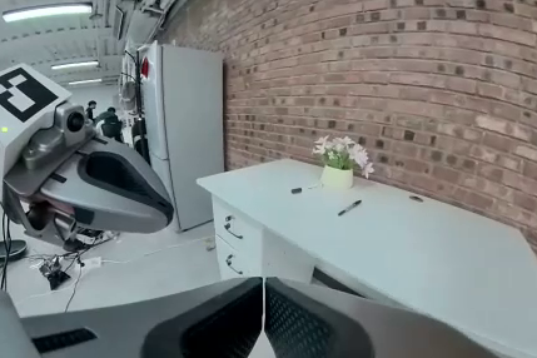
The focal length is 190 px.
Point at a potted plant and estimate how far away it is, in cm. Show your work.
Pixel: (341, 155)
Edges: (324, 165), (367, 155)
Span in the image = √((367 − 324)² + (165 − 155)²) = 44 px
Actual span ≈ 17.0 cm
Depth = focal length × actual span / span in the image = 190 × 17.0 / 44 = 73.4 cm
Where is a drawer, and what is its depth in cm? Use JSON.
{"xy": [235, 228], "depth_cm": 74.6}
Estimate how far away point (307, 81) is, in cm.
98.7
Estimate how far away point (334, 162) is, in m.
0.717
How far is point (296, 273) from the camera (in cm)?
93.8
